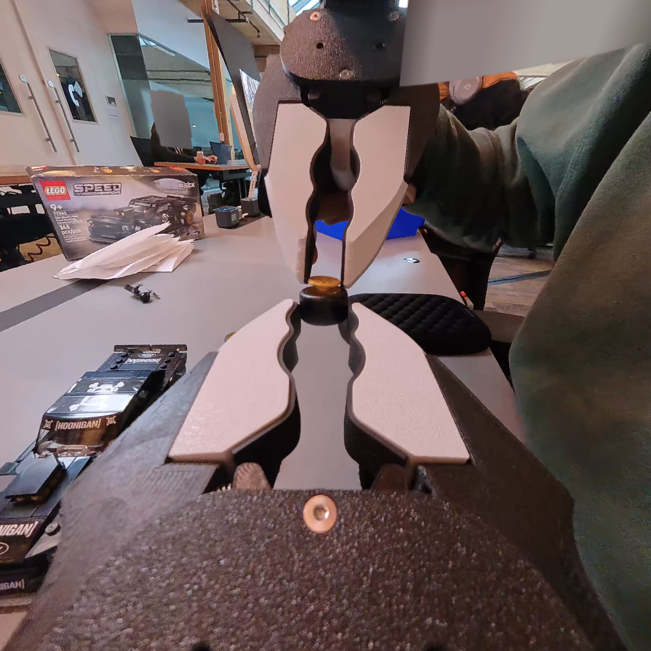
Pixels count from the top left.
Input: Is the point at column 191, row 219 farther from the camera than the point at column 45, row 432, or is it the other way around?
Output: the point at column 191, row 219
Input: Does the camera see the point at column 418, row 323 from a shorter distance than the point at column 609, row 89? Return a boolean.
Output: false
Input: How far is it from the point at column 77, row 242 over to the point at column 418, row 323? Round it.
Output: 61 cm
Input: Find out if the point at column 77, row 242 is farther than 80 cm from the camera
Return a boolean.
Output: false
Input: Give the depth of the point at column 86, row 155 relative to the camera. Round it.
Output: 440 cm
Input: In three-dimensional space, how far apart are the point at column 595, row 303 and the point at column 86, row 155? Round it.
Output: 644 cm
